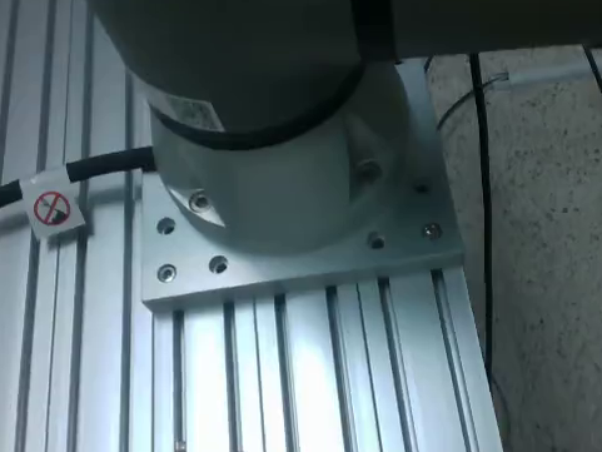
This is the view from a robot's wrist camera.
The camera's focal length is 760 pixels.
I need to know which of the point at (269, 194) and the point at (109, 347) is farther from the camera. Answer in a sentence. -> Between the point at (269, 194) and the point at (109, 347), the one lying at greater depth is the point at (109, 347).
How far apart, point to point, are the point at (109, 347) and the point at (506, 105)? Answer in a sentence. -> The 3D distance between the point at (109, 347) and the point at (506, 105) comes to 43.0 in.
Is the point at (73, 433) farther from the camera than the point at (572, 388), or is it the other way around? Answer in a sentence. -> Looking at the point at (73, 433) and the point at (572, 388), the one further back is the point at (572, 388).
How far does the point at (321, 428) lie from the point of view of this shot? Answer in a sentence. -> The range from the camera to the point at (321, 428) is 15.9 in.
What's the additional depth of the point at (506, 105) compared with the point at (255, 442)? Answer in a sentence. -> The distance from the camera to the point at (506, 105) exceeds that to the point at (255, 442) by 38.4 in.
